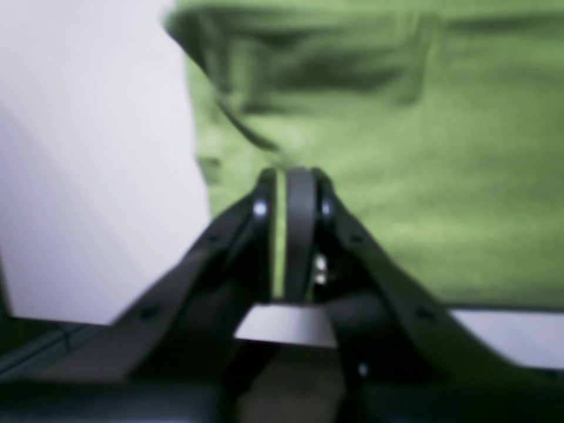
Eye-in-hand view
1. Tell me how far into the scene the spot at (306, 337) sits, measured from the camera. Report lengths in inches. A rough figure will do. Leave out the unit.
7
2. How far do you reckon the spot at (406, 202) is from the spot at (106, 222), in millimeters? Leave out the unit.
196
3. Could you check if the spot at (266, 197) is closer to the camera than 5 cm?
no
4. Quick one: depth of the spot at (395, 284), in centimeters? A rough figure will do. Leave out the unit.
7
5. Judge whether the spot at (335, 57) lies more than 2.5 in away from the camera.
yes
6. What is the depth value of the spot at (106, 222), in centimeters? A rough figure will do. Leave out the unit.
22
